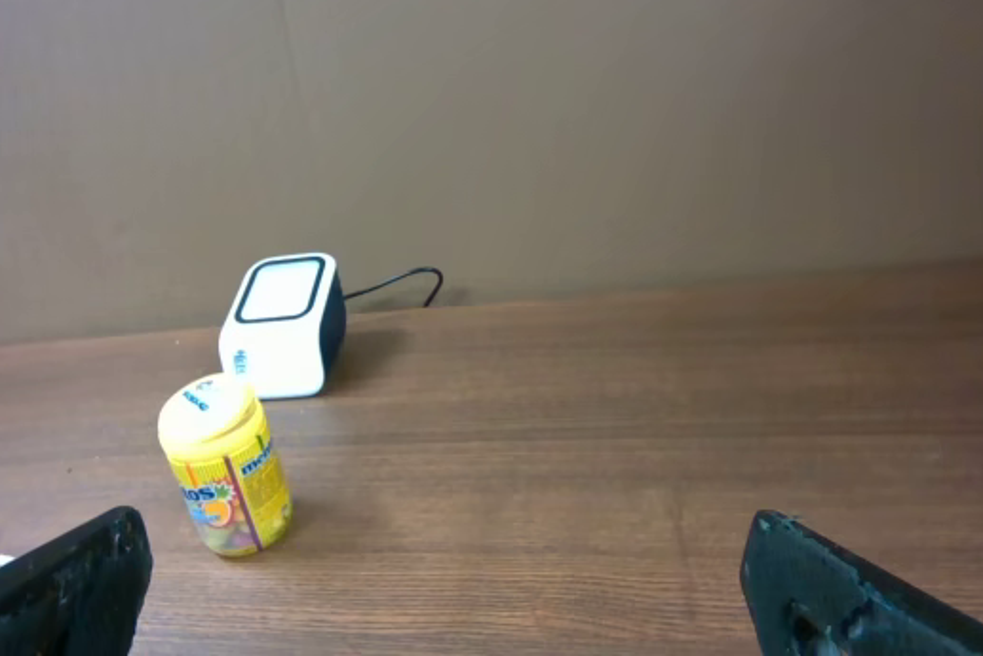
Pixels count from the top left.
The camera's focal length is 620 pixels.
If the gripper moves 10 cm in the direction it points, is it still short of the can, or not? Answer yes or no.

yes

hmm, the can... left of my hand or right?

left

